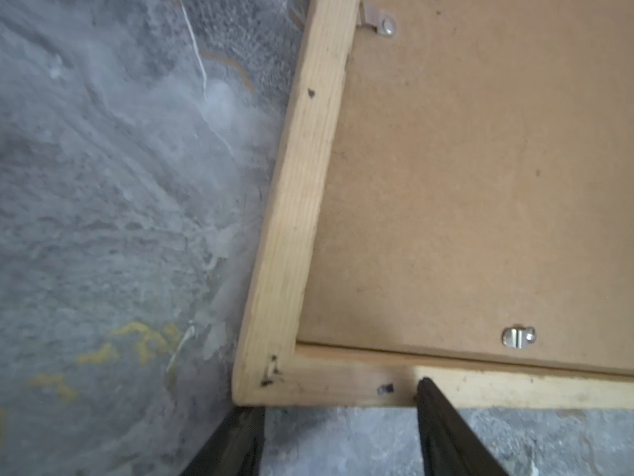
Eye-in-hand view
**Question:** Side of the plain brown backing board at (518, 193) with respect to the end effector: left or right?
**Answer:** right

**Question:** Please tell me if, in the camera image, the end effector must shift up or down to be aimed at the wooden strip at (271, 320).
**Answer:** up

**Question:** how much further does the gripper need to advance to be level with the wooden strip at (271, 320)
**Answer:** 0.6 cm

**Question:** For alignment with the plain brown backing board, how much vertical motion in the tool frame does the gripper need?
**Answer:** up by 4.6 cm

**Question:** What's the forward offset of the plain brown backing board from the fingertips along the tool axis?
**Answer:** 6.6 cm

